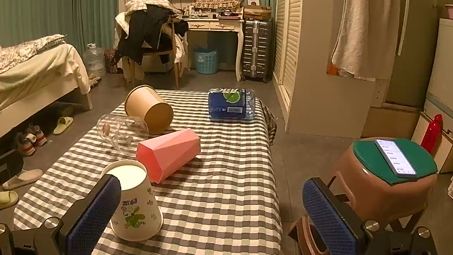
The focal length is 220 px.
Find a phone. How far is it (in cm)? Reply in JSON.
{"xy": [397, 156], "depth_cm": 41.1}
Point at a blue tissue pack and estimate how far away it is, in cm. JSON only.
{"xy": [231, 104], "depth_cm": 50.1}
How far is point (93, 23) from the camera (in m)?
3.025
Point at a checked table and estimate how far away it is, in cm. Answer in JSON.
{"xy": [231, 195], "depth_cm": 29.7}
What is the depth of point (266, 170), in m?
0.348
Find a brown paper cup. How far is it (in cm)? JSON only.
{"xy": [149, 108], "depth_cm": 42.1}
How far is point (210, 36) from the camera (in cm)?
269.5
